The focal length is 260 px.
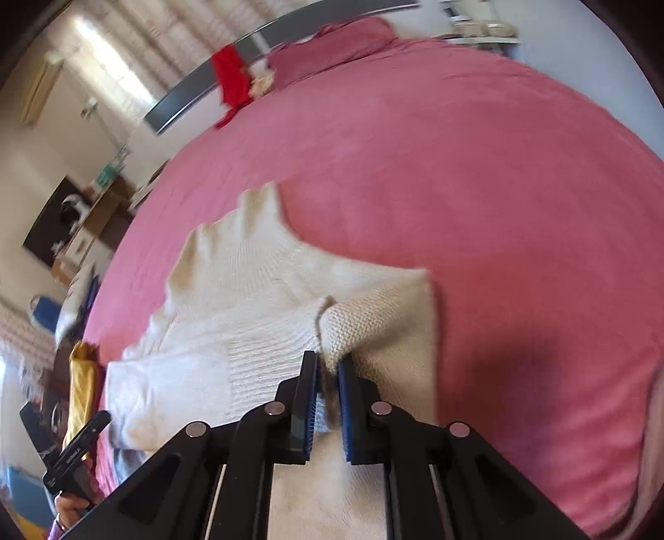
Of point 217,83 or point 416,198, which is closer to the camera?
point 416,198

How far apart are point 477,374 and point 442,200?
0.521ft

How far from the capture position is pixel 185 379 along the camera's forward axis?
0.210 m

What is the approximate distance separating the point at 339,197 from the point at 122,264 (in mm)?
772

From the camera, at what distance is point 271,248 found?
0.830 feet

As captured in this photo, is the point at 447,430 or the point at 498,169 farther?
the point at 498,169

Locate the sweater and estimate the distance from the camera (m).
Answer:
(257, 299), 0.221 m

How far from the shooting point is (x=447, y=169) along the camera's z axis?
22.9 cm

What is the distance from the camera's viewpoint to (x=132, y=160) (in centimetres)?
136.4

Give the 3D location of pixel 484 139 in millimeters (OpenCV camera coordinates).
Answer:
(190, -180, 225)

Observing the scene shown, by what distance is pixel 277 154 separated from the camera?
42.6cm

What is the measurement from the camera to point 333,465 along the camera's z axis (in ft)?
0.413

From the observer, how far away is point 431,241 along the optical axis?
0.645 ft

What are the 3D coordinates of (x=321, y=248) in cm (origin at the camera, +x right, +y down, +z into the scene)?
(-0.5, -4.0, 24.8)

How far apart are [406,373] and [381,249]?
0.119 metres

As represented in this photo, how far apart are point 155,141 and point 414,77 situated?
1.789 meters

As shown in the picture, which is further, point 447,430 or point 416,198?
point 416,198

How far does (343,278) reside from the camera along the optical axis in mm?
193
